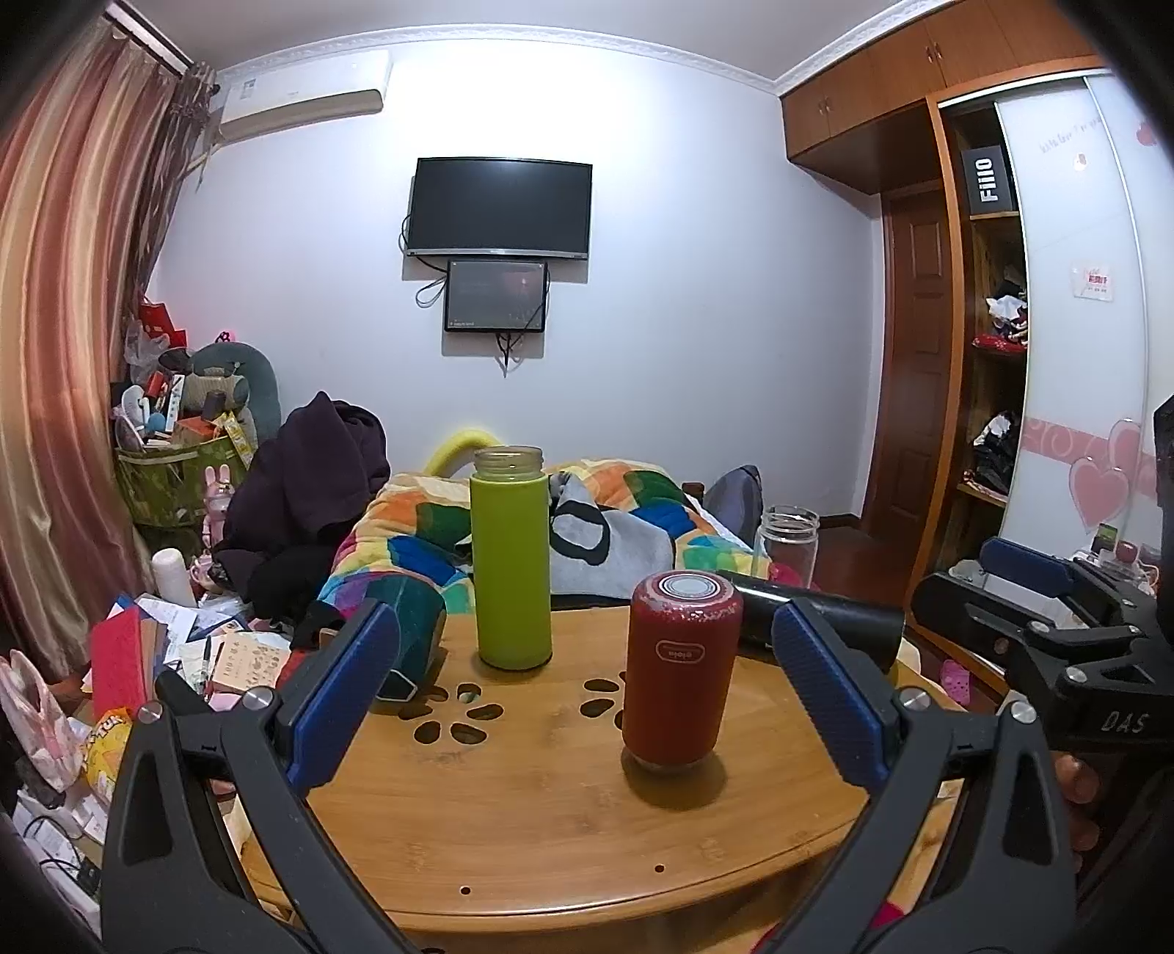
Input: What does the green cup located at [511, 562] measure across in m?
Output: 0.06
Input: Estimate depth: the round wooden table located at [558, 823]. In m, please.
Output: 0.20
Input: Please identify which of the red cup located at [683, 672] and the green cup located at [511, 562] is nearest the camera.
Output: red cup
